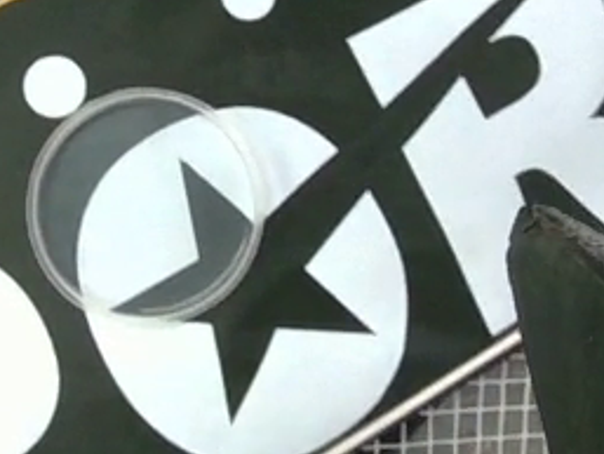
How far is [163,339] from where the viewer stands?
0.295 metres

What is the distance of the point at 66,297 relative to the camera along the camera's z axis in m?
0.284

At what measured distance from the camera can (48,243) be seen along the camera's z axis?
0.289 metres

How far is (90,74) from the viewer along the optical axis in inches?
11.35

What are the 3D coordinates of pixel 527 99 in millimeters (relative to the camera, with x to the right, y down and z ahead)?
(69, -40, 314)

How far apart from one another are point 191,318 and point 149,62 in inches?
2.95

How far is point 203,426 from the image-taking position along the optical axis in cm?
29.9

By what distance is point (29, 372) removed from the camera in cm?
28.9

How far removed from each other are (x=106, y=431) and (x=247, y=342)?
0.047 meters

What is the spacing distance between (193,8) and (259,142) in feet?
0.143

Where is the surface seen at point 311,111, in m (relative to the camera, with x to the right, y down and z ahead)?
(0.002, -0.034, 0.299)

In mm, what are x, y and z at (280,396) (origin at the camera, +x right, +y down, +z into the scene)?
(-7, 48, 303)

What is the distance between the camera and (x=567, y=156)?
12.60 inches

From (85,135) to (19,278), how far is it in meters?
0.045

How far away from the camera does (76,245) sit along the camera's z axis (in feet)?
0.952

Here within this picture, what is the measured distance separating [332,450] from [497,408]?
0.075m

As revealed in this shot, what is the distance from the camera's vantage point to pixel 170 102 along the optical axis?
0.292 meters

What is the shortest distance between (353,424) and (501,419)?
71mm
